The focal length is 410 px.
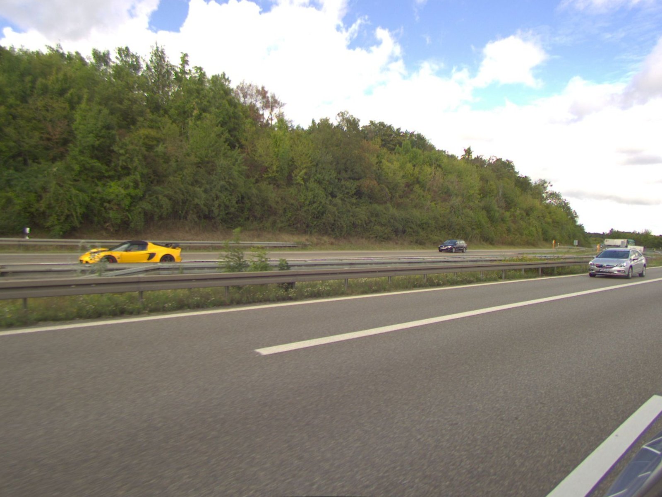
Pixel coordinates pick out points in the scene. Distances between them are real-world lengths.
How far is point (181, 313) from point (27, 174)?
2392cm

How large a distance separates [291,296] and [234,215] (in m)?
27.3

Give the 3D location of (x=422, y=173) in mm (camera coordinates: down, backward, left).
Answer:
(-12895, -73111, -16219)

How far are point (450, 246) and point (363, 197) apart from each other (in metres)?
12.3

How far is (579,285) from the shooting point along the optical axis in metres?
15.4

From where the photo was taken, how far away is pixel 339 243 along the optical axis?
44.3 m

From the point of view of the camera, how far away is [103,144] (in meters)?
29.4

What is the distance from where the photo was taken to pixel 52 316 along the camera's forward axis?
7549 mm

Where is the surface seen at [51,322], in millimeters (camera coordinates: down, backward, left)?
(1279, -7381, 5065)

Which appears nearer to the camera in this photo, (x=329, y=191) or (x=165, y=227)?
(x=165, y=227)

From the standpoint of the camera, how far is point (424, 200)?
2782 inches

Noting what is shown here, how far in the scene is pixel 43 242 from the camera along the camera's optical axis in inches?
896

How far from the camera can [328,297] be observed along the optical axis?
11409 mm

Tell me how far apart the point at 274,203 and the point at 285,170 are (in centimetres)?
669

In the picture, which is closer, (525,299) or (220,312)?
(220,312)

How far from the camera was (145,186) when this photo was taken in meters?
31.4

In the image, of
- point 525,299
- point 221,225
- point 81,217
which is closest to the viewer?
point 525,299

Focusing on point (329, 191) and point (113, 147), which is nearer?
point (113, 147)

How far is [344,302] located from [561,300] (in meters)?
5.89

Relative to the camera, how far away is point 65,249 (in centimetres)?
2542

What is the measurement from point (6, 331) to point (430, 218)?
188 feet

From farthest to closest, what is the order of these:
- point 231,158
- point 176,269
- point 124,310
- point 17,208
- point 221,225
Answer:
point 231,158 → point 221,225 → point 17,208 → point 176,269 → point 124,310

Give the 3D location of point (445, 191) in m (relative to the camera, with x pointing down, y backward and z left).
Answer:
(-10.26, -76.86, -21.44)
